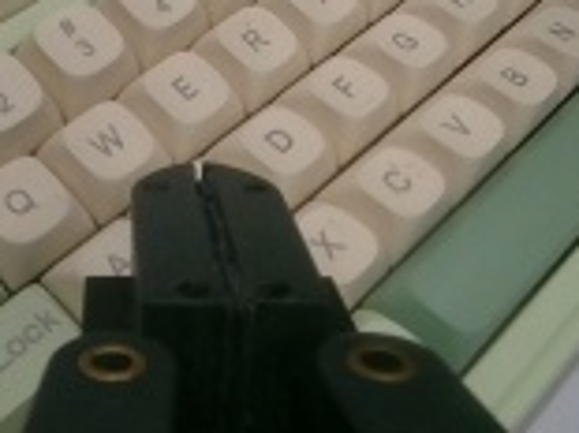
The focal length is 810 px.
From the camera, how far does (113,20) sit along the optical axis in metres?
0.150

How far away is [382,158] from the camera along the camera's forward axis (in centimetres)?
15.0

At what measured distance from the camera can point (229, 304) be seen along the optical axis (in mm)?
78

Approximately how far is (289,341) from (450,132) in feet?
0.284

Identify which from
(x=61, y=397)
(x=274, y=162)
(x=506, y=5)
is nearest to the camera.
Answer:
(x=61, y=397)

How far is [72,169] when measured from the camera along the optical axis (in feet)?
0.433

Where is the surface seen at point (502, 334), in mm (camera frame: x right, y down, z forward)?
(34, 19, 145)

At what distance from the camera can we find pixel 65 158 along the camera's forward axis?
0.132m

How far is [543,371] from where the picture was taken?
0.471ft

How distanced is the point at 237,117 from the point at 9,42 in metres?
0.045

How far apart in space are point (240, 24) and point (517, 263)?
0.214ft

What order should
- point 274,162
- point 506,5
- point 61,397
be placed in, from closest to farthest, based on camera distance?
point 61,397
point 274,162
point 506,5

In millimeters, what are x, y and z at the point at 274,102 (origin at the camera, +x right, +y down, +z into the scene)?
(-3, -21, 154)

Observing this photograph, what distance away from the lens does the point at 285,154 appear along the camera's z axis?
5.66 inches

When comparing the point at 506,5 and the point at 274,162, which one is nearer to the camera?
the point at 274,162

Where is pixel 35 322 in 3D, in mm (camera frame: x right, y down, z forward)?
(-38, 16, 116)

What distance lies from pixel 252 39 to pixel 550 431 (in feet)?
0.297

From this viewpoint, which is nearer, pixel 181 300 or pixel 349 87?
pixel 181 300

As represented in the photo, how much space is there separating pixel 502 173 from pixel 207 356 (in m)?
0.095

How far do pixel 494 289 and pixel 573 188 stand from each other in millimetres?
28

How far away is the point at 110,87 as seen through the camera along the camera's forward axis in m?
0.144

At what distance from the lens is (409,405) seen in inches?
2.64

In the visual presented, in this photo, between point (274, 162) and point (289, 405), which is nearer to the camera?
point (289, 405)
